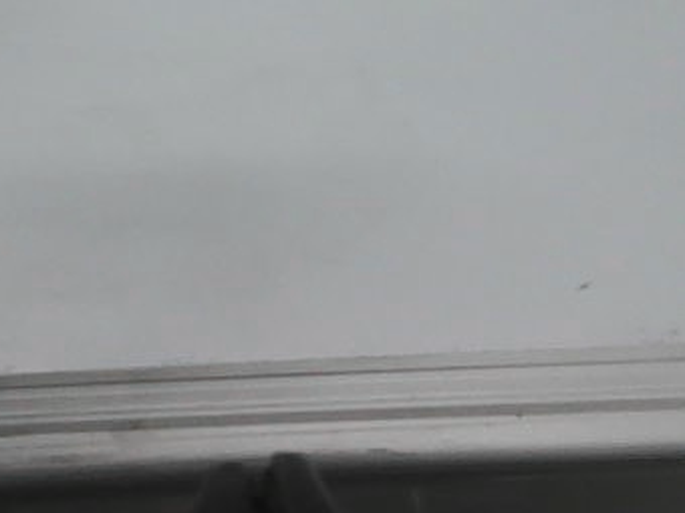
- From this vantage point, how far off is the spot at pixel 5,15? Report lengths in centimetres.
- About 20.4 cm.
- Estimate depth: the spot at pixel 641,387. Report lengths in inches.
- That's 7.5 in.
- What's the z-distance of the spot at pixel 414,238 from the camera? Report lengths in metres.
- The camera is 0.200 m from the spot at pixel 414,238.
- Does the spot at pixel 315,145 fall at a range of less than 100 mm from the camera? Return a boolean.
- False
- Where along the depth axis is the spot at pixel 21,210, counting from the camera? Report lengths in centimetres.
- The spot at pixel 21,210 sits about 19.9 cm away.
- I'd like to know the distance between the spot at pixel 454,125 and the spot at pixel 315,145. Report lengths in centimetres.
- About 2.8 cm apart.
